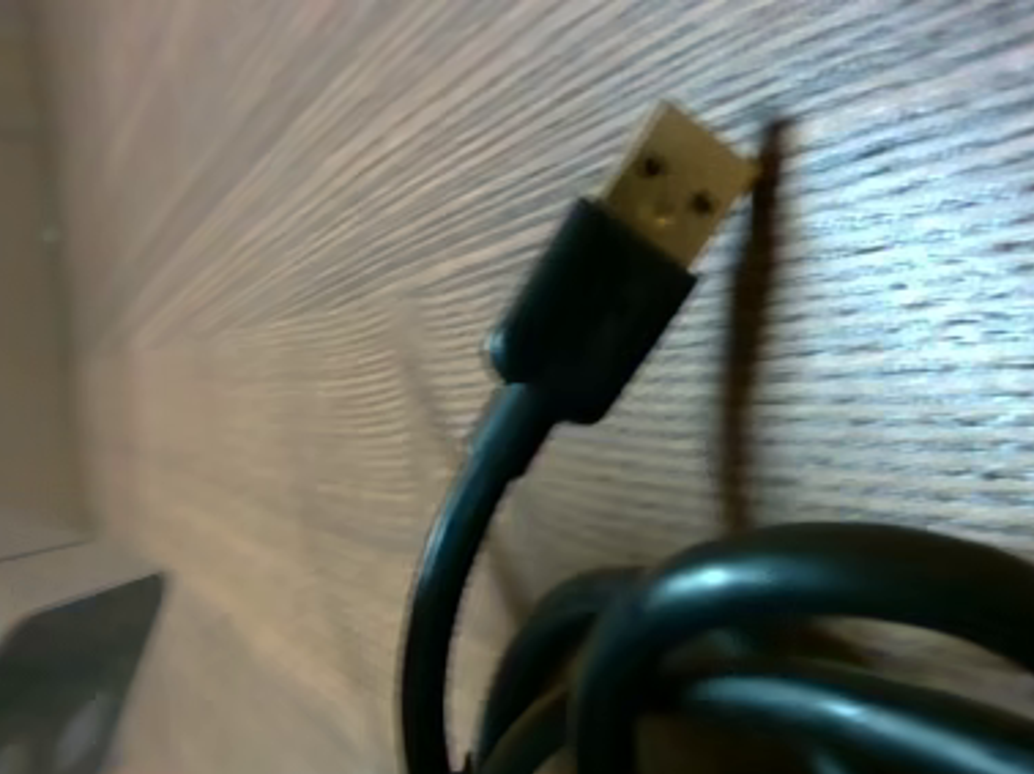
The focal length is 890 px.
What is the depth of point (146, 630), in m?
0.115
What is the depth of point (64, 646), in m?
0.093
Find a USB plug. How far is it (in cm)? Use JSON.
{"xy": [611, 283], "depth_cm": 8.5}
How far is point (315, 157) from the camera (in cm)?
18.9
